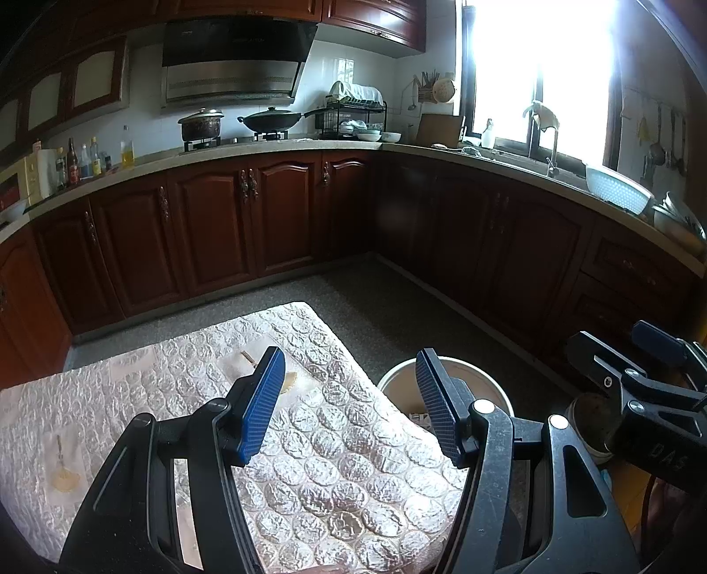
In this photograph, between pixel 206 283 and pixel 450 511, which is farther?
pixel 206 283

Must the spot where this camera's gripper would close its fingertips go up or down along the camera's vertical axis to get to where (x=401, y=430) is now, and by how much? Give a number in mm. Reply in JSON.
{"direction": "down", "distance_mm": 126}

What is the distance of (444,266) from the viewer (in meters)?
1.434

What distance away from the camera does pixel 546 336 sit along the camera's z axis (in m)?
0.986

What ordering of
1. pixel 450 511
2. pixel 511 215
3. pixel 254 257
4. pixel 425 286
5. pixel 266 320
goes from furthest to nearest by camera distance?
pixel 425 286, pixel 254 257, pixel 511 215, pixel 266 320, pixel 450 511

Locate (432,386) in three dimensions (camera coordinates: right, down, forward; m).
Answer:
(0.031, 0.036, 0.095)

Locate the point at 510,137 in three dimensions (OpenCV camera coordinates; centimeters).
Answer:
(114.5, -107.9, 146.1)

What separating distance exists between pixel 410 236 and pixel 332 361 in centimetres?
132.9

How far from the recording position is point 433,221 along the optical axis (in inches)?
55.36

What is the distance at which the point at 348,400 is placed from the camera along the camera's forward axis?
1.097 ft

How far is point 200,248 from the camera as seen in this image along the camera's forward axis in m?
1.226

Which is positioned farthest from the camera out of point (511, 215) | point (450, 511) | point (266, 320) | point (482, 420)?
point (511, 215)

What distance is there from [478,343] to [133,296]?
1774 millimetres

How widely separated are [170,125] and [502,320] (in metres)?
2.199

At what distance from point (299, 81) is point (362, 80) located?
64.5 centimetres

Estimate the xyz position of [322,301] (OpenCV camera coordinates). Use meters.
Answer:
(-0.147, 0.064, 1.503)

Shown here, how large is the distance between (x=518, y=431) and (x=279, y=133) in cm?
175.0

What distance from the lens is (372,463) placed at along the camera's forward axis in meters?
0.247

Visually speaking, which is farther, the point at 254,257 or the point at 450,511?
the point at 254,257

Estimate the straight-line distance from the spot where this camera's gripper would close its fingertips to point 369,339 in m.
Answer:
1.153

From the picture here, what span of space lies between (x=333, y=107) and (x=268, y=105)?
464 millimetres

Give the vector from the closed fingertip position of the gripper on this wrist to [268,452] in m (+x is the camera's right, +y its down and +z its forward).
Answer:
(-0.093, 0.155, 0.136)

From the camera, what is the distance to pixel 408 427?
28.3cm

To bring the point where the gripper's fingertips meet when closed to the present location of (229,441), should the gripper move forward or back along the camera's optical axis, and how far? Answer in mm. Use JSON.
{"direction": "back", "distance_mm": 65}

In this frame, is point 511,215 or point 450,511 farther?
point 511,215

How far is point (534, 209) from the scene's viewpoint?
89.8 cm

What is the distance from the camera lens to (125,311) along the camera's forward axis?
1083 mm
